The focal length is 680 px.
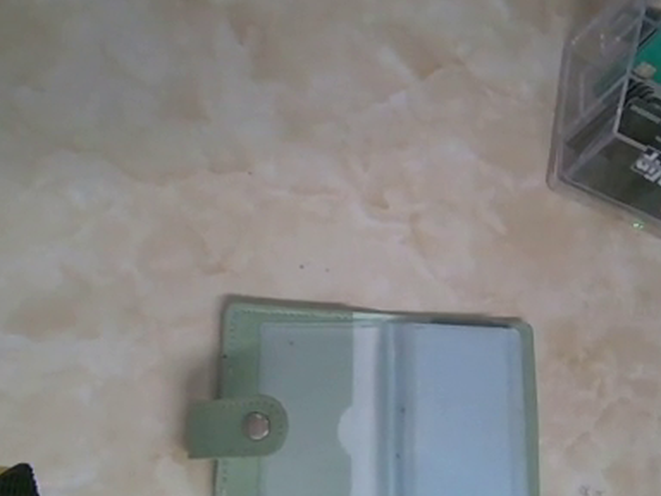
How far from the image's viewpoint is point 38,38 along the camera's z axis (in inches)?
11.11

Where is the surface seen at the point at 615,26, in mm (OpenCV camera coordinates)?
(158, -123, 369)

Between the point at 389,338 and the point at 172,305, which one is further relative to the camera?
the point at 389,338

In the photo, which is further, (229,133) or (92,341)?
(229,133)

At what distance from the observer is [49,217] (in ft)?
0.884

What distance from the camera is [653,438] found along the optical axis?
36.3 cm

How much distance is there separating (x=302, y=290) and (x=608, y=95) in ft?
0.636

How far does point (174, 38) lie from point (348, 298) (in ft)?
0.457

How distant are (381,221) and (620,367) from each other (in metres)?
0.162

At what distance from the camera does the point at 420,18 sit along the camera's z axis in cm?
36.1

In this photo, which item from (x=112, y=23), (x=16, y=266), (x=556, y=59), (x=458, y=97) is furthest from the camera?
(x=556, y=59)

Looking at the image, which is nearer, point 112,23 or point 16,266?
point 16,266

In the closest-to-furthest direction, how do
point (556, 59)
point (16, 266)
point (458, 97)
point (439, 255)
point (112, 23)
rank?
point (16, 266), point (112, 23), point (439, 255), point (458, 97), point (556, 59)

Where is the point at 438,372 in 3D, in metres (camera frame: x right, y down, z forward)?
(0.051, 0.059, 0.317)

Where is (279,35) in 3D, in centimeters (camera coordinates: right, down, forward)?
(-2.4, -10.1, 32.6)

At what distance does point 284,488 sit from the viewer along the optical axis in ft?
0.905

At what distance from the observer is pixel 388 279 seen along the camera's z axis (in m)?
0.321

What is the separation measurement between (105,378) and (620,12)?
32.3 centimetres

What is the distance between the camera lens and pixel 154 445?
0.266m

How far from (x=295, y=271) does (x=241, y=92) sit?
3.36 inches

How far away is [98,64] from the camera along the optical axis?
29.0 cm

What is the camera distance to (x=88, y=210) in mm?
276

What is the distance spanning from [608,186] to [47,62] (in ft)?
0.941
